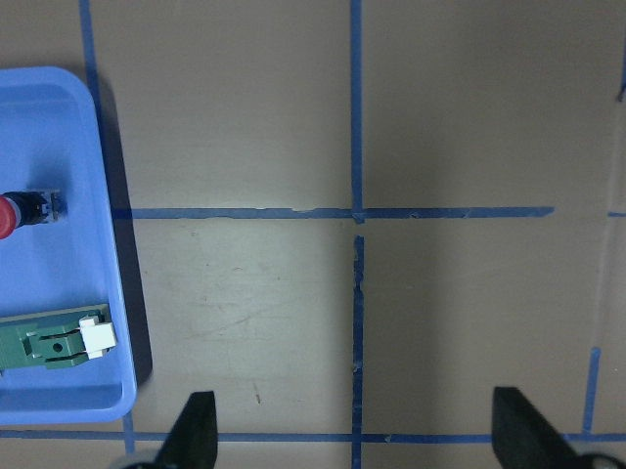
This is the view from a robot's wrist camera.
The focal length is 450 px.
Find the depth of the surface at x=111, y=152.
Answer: About 16.0 inches from the camera.
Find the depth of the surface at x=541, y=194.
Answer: About 16.3 inches from the camera.
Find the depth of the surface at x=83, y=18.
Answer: About 15.0 inches from the camera.
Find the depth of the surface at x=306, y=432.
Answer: About 18.5 inches from the camera.
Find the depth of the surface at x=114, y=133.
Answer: About 15.9 inches from the camera.
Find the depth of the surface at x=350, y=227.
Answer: About 16.6 inches from the camera.
